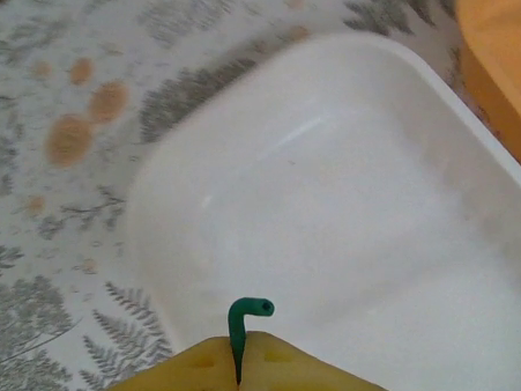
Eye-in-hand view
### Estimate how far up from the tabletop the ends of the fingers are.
16.5 centimeters

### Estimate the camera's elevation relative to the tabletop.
26.0 centimeters

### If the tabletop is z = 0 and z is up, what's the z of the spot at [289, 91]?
4.3 centimeters

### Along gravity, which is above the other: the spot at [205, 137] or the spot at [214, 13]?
The spot at [205, 137]

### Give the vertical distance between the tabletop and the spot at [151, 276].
6.4 centimeters

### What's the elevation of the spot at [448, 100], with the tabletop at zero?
6.6 centimeters

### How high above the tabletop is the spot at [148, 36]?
0.0 centimeters

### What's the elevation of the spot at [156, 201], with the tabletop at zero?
5.1 centimeters

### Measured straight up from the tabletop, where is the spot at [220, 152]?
3.5 centimeters

